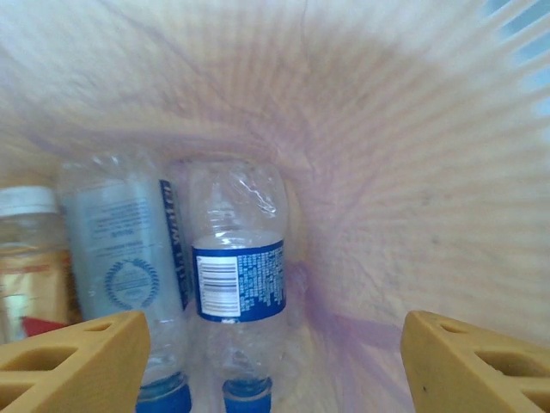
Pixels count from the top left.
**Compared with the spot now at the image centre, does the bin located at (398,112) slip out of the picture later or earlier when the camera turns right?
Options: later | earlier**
later

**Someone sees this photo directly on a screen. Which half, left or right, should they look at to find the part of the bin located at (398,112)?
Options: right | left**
right

